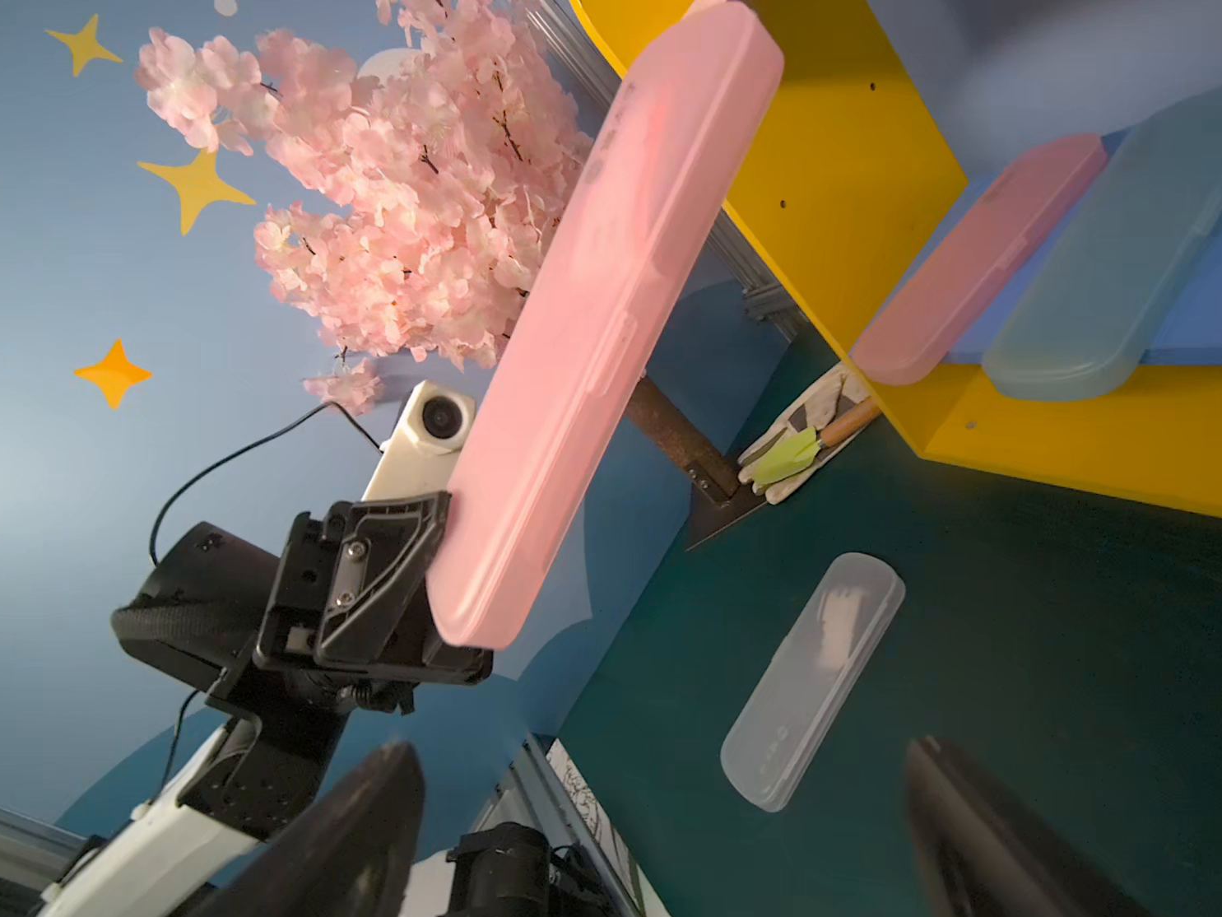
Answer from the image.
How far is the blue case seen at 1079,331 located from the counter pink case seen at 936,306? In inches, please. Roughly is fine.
5 in
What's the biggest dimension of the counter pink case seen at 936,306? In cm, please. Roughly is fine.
23 cm
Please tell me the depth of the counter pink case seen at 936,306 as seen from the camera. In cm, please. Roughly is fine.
41 cm
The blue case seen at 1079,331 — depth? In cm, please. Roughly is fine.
30 cm
